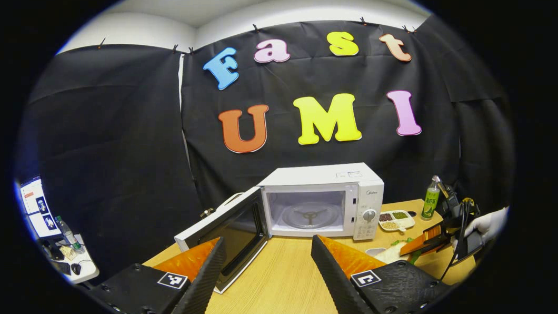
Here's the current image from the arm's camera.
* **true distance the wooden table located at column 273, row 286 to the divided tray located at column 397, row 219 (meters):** 0.524
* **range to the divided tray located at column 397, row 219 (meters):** 0.497
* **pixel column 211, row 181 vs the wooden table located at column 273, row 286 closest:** wooden table located at column 273, row 286
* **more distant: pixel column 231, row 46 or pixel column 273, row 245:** pixel column 231, row 46
